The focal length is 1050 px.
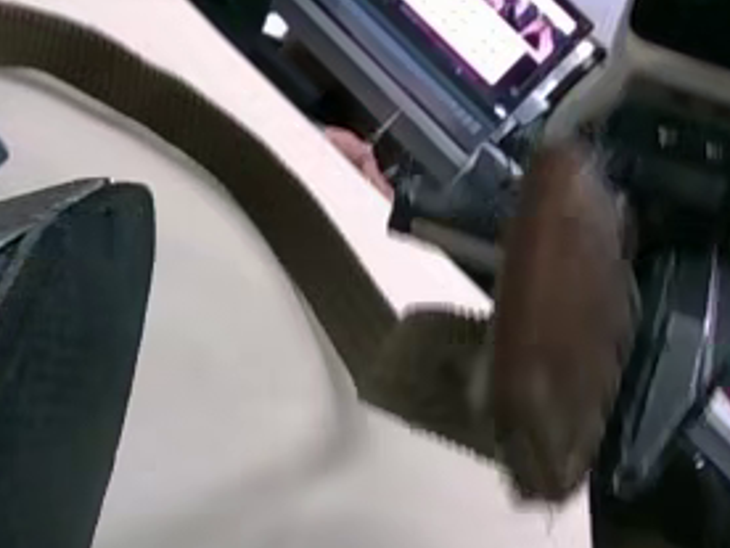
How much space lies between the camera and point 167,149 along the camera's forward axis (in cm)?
43.8

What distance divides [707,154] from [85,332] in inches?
6.76

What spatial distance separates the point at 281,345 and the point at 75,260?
0.318m

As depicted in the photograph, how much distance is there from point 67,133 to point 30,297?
1.080ft

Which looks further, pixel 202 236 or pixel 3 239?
pixel 202 236

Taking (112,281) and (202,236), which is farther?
(202,236)

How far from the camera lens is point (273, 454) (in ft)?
1.125

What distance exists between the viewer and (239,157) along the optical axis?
0.447 meters

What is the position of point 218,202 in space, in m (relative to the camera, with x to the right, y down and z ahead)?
(-0.062, -0.030, 0.441)

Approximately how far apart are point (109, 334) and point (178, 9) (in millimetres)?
575

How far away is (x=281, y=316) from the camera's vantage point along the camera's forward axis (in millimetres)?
415

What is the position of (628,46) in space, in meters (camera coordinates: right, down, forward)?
(0.059, -0.051, 0.229)

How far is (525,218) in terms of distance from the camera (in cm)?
14.5

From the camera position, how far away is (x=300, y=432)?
1.192ft

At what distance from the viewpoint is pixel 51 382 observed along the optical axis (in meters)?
0.075

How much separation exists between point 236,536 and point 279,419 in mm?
62

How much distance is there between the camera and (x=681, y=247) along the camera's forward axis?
0.691ft

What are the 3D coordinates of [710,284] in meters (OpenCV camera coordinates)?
(0.067, 0.002, 0.202)

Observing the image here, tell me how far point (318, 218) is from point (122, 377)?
351mm

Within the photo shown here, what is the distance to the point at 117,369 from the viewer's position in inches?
3.71
